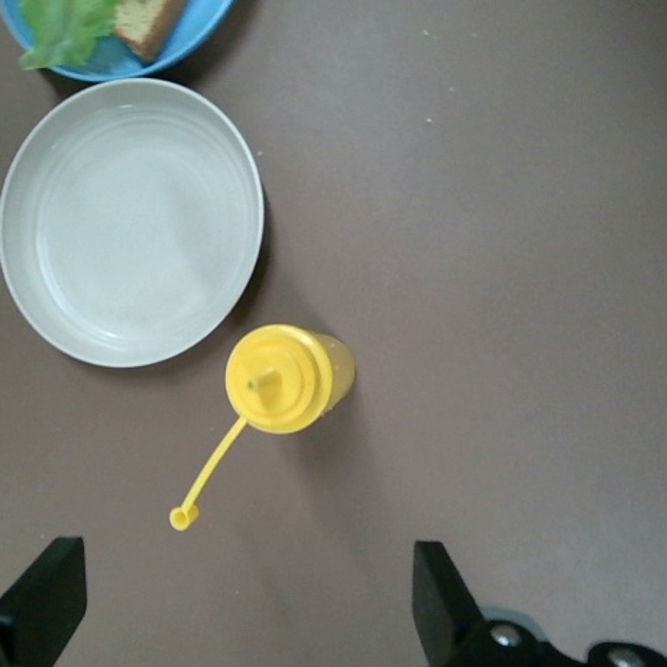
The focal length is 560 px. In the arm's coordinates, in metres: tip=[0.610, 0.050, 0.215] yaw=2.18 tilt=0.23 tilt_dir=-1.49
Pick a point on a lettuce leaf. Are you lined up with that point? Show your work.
Lettuce leaf: pixel (67, 28)
Going straight down, the gripper lands at: (335, 438)
Offset right in the image ≈ -0.186 m
Offset up in the image ≈ 0.291 m
Image right, in the arm's axes = (cos(yaw), sin(yaw)) = (cos(2.18), sin(2.18)) = (-0.572, 0.820)
Image up, in the arm's axes = (-sin(yaw), cos(yaw)) = (-0.820, -0.572)
Move = offset right × image right + offset up × image up = -0.186 × (-0.572, 0.820) + 0.291 × (-0.820, -0.572) = (-0.132, -0.319) m
Target = tip + move = (0.610, 0.050) + (-0.132, -0.319) = (0.478, -0.269) m
Distance to move = √((-0.132)² + (-0.319)²) = 0.345 m
Lined up (within 0.02 m)? 0.345 ≥ 0.02, so no
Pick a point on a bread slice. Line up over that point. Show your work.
Bread slice: pixel (145, 22)
Going straight down, the gripper lands at: (335, 438)
Offset right in the image ≈ -0.126 m
Offset up in the image ≈ 0.286 m
Image right, in the arm's axes = (cos(yaw), sin(yaw)) = (cos(2.18), sin(2.18)) = (-0.572, 0.820)
Image up, in the arm's axes = (-sin(yaw), cos(yaw)) = (-0.820, -0.572)
Move = offset right × image right + offset up × image up = -0.126 × (-0.572, 0.820) + 0.286 × (-0.820, -0.572) = (-0.162, -0.267) m
Target = tip + move = (0.610, 0.050) + (-0.162, -0.267) = (0.448, -0.217) m
Distance to move = √((-0.162)² + (-0.267)²) = 0.312 m
Lined up before moving (within 0.02 m)? 0.312 ≥ 0.02, so no
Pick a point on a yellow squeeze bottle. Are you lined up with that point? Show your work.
Yellow squeeze bottle: pixel (290, 372)
Going straight down, the gripper lands at: (335, 438)
Offset right in the image ≈ -0.002 m
Offset up in the image ≈ 0.050 m
Image right, in the arm's axes = (cos(yaw), sin(yaw)) = (cos(2.18), sin(2.18)) = (-0.572, 0.820)
Image up, in the arm's axes = (-sin(yaw), cos(yaw)) = (-0.820, -0.572)
Move = offset right × image right + offset up × image up = -0.002 × (-0.572, 0.820) + 0.050 × (-0.820, -0.572) = (-0.040, -0.030) m
Target = tip + move = (0.610, 0.050) + (-0.040, -0.030) = (0.570, 0.020) m
Distance to move = √((-0.040)² + (-0.030)²) = 0.050 m
Lined up (within 0.02 m)? 0.050 ≥ 0.02, so no
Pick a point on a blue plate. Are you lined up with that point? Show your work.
Blue plate: pixel (112, 61)
Going straight down, the gripper lands at: (335, 438)
Offset right in the image ≈ -0.158 m
Offset up in the image ≈ 0.270 m
Image right, in the arm's axes = (cos(yaw), sin(yaw)) = (cos(2.18), sin(2.18)) = (-0.572, 0.820)
Image up, in the arm's axes = (-sin(yaw), cos(yaw)) = (-0.820, -0.572)
Move = offset right × image right + offset up × image up = -0.158 × (-0.572, 0.820) + 0.270 × (-0.820, -0.572) = (-0.131, -0.284) m
Target = tip + move = (0.610, 0.050) + (-0.131, -0.284) = (0.479, -0.234) m
Distance to move = √((-0.131)² + (-0.284)²) = 0.313 m
Lined up (within 0.02 m)? 0.313 ≥ 0.02, so no
